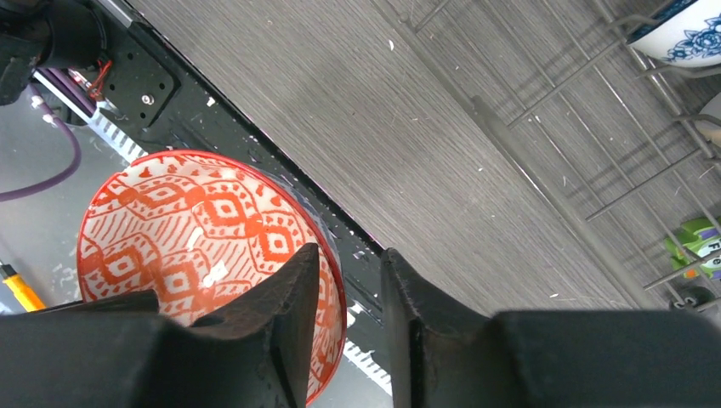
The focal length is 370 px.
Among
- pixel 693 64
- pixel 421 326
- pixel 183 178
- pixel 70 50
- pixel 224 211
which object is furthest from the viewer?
pixel 70 50

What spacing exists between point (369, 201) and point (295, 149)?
9.1cm

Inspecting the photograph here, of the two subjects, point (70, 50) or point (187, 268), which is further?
point (70, 50)

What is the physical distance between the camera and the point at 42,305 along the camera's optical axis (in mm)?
503

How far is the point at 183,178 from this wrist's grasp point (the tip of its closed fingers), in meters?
0.076

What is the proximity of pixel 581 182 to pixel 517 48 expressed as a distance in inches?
5.30

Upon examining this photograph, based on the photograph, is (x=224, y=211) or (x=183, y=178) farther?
(x=224, y=211)

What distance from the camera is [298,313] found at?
0.290ft

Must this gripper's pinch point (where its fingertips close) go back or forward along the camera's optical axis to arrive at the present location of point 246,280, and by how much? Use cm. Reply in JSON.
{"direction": "forward", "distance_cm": 3.8}

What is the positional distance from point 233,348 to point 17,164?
551 millimetres

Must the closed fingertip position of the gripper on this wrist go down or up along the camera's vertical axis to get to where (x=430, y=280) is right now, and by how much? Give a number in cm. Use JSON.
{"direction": "down", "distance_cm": 6.0}

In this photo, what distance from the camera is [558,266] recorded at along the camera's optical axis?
1.209 feet

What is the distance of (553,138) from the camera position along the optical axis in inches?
12.86

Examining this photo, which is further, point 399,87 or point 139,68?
point 139,68

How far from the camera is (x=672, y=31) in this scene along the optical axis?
20.3 cm

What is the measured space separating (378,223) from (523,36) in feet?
0.694

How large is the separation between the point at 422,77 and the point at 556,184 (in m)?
0.159

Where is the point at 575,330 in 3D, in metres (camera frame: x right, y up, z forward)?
(0.020, -0.011, 0.033)

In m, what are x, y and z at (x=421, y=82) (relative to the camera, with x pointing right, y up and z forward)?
(0.059, 0.114, 0.329)

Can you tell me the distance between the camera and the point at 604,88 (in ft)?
1.004

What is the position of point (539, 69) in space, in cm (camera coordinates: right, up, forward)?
(15.5, 11.8, 30.8)

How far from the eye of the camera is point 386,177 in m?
0.366

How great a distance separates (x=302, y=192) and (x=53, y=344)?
356 mm

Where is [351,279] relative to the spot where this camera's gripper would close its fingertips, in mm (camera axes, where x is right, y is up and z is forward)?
(-2, -61, 264)

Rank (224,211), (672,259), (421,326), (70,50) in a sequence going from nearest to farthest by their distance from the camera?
(421,326) < (224,211) < (70,50) < (672,259)

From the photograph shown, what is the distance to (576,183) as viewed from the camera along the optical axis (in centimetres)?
33.7

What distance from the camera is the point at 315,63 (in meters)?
0.339
